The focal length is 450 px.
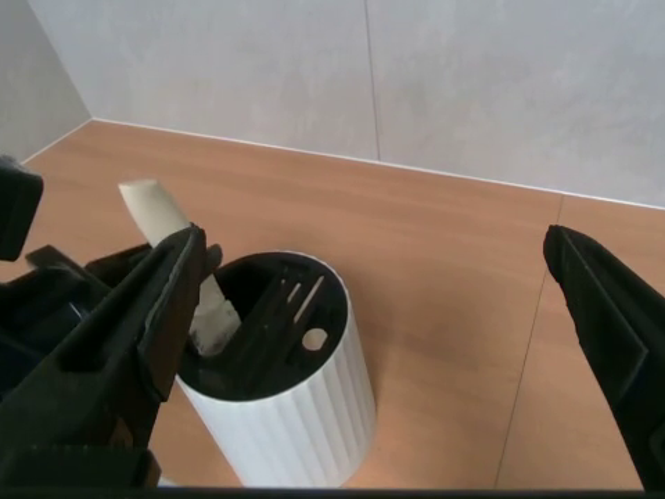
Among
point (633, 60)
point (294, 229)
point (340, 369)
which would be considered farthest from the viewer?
point (294, 229)

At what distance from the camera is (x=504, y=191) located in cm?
69.6

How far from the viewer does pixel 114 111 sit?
1.024 metres

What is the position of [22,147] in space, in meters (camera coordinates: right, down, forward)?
(-0.661, -0.218, 0.981)

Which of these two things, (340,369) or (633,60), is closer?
(340,369)

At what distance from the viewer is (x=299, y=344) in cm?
35.7

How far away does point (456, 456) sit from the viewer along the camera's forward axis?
424 millimetres

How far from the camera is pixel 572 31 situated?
51.7 centimetres

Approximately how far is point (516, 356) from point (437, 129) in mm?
360

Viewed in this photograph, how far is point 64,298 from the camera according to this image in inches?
10.32

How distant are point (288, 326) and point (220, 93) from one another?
0.611 m

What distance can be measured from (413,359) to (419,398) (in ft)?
0.158

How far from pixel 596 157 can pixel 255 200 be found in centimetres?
52.3

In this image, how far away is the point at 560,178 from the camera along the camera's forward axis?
64.9 cm

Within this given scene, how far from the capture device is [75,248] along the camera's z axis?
2.486 feet

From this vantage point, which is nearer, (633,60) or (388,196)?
(633,60)

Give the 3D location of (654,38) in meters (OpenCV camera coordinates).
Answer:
(0.356, -0.234, 0.485)
